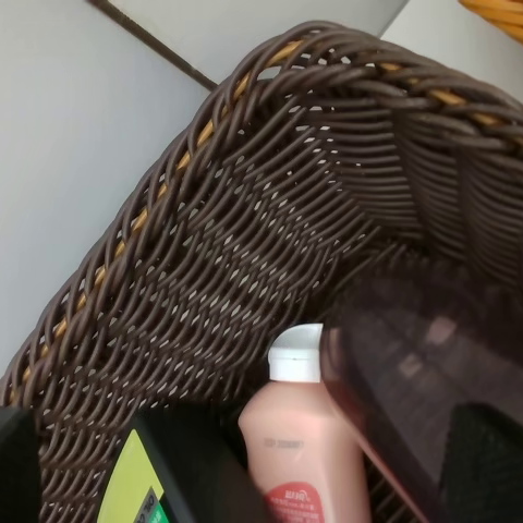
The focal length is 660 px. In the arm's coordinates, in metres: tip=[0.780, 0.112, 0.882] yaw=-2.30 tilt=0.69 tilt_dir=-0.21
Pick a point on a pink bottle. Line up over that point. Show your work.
Pink bottle: at (302, 458)
Going straight down, the gripper lands at: (357, 408)
Gap right in the picture ≈ -0.019 m
Gap up in the picture ≈ -0.016 m
Picture right, in the arm's axes = (cos(yaw), sin(yaw)) = (cos(-2.30), sin(-2.30)) = (-0.666, -0.746)
Picture up, in the arm's axes = (-sin(yaw), cos(yaw)) = (0.746, -0.666)
Move = gap right × picture right + gap up × picture up = -0.019 × (-0.666, -0.746) + (-0.016) × (0.746, -0.666) = (0.001, 0.025) m
Goal = tip + move = (0.780, 0.112) + (0.001, 0.025) = (0.781, 0.137) m
Distance to move = √(0.001² + 0.025²) = 0.025 m
Lined up to begin with (within 0.02 m)? 0.025 ≥ 0.02, so no
